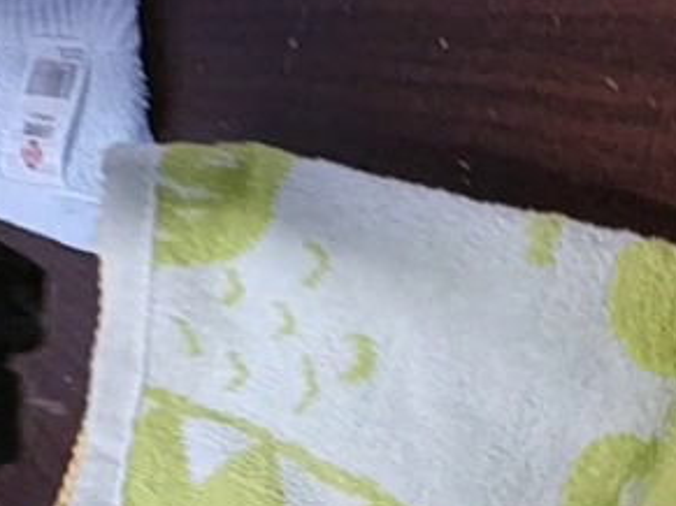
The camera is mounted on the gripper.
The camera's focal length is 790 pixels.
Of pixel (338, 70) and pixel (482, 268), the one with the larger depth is pixel (338, 70).
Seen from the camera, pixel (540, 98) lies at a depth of 158 millimetres.
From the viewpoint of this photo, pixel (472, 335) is 140 millimetres away.
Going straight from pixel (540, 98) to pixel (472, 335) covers 53 millimetres.
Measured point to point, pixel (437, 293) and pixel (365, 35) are 75 millimetres apart.
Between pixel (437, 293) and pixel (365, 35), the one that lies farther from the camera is pixel (365, 35).
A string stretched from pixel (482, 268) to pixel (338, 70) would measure 76 millimetres.
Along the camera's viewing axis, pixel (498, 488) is 134 millimetres out.
